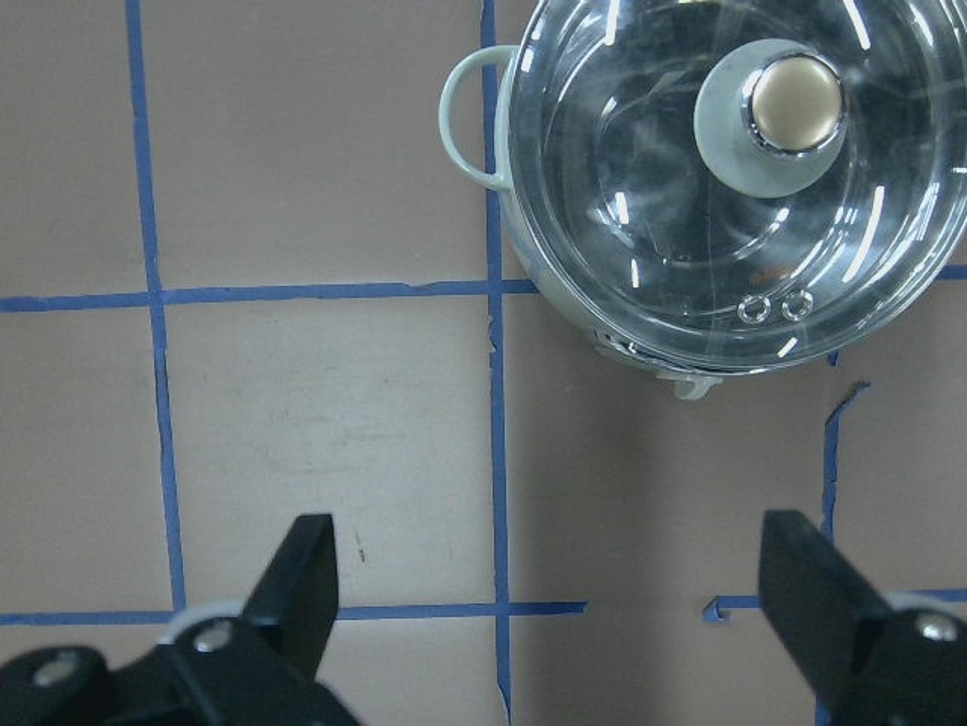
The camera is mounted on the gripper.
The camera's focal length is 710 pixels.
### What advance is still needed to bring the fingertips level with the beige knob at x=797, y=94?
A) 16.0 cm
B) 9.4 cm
A

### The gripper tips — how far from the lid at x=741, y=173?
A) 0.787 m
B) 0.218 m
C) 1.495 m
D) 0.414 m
B

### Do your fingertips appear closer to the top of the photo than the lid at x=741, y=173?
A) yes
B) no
B

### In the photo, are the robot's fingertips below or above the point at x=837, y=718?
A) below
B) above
B

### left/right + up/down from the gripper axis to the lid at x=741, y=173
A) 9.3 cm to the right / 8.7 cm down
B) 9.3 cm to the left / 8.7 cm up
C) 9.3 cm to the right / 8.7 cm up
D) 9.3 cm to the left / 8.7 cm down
C

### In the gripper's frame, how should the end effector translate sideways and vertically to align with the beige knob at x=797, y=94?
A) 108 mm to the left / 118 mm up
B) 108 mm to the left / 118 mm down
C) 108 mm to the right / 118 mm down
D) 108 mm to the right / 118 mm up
D

